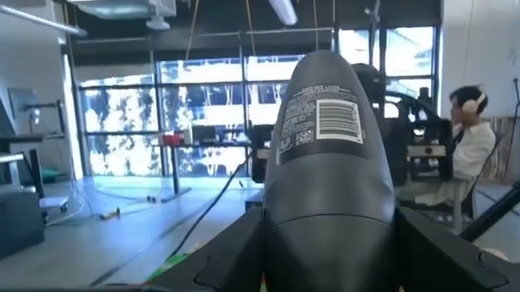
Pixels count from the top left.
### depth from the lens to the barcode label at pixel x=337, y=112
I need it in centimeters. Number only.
11.3

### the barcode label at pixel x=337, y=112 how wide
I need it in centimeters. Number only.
1.5

